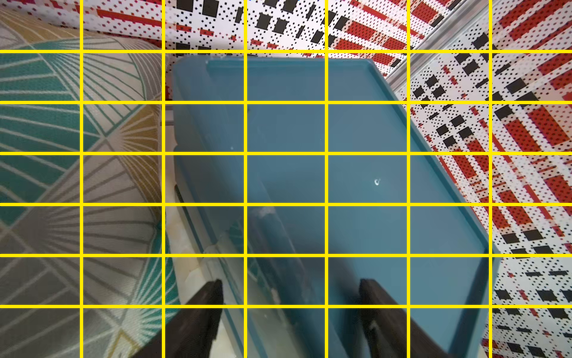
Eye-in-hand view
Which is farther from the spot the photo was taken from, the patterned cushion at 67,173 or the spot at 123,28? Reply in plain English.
The spot at 123,28 is more distant.
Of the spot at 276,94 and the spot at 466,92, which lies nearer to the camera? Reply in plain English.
Looks like the spot at 276,94.
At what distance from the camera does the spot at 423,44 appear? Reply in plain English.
I'd say 469 millimetres.
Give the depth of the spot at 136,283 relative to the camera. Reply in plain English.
Close to 136 millimetres.
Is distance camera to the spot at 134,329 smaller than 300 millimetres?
Yes
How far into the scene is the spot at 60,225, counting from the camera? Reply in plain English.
116 millimetres.
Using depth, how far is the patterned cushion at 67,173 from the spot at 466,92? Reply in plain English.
~648 millimetres
